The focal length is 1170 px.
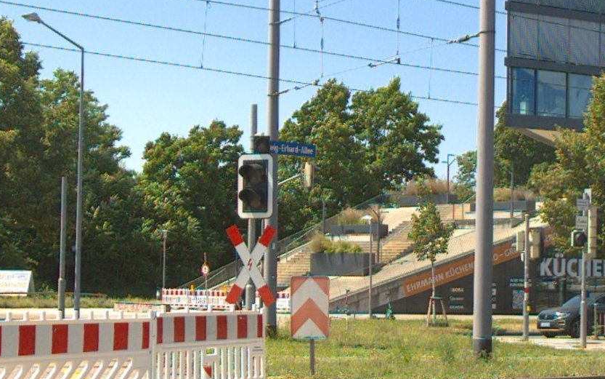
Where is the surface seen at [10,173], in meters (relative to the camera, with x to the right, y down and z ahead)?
(-11.06, -0.56, 44.61)

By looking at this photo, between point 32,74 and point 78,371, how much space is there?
2826 centimetres

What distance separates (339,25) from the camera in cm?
2656

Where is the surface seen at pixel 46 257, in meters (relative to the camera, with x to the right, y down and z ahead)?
(-16.76, 4.21, 76.79)

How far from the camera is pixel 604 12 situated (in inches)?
2649

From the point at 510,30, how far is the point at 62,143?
1085 inches

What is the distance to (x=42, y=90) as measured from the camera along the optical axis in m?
44.5

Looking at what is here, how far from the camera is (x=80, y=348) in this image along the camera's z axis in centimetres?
1074

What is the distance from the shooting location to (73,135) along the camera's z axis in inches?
1817

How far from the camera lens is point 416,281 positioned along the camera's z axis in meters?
61.6

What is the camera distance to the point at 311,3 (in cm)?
2886

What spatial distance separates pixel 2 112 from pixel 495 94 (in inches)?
1049

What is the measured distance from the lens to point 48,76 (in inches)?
1825

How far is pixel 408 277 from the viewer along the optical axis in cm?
6286

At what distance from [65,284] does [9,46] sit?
116ft

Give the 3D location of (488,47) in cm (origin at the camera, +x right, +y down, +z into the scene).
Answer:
(346, -250, 2201)
